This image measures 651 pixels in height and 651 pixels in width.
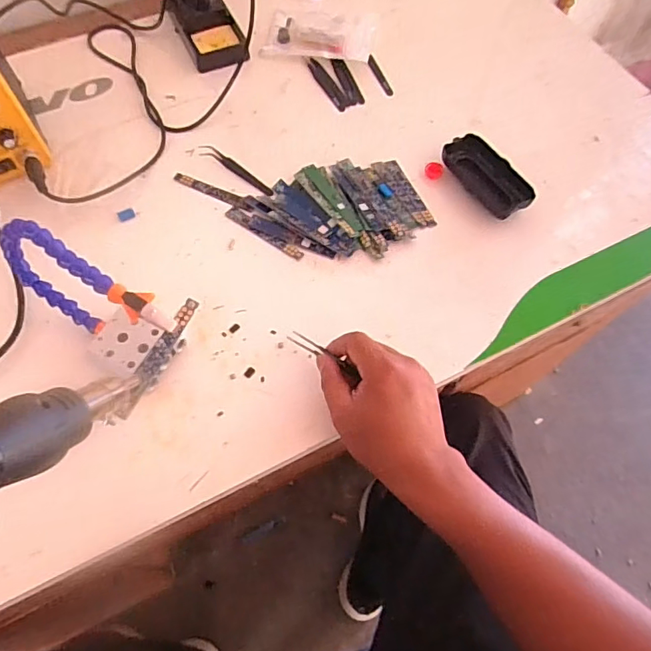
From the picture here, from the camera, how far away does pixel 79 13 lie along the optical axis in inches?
27.57

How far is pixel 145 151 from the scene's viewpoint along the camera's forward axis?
22.89 inches

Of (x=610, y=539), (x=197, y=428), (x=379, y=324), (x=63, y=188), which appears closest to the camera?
(x=197, y=428)

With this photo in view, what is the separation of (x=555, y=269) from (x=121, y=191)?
1.553 ft

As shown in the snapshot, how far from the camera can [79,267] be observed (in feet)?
1.321

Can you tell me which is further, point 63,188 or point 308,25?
point 308,25

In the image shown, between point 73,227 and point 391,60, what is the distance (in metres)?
0.441

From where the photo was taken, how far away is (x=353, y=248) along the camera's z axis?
0.528m

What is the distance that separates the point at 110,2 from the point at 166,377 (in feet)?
1.943

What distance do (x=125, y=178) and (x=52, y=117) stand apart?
0.140 m

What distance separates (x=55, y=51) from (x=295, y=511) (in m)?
0.880

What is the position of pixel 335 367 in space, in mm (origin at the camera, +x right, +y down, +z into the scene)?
(8, 36, 431)

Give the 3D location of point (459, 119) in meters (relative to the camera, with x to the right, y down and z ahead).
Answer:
(0.166, -0.254, 0.622)

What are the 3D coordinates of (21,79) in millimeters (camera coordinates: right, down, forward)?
(-372, -301, 617)

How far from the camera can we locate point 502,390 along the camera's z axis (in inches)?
44.18

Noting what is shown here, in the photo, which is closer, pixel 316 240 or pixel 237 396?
pixel 237 396

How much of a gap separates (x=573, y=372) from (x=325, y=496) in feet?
2.030

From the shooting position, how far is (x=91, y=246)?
52.4 centimetres

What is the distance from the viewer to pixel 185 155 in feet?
1.911

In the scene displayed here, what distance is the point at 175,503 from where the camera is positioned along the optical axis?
420mm

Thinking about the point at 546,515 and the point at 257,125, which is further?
the point at 546,515

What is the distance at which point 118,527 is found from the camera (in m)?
0.412

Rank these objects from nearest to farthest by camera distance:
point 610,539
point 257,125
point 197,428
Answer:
point 197,428 → point 257,125 → point 610,539
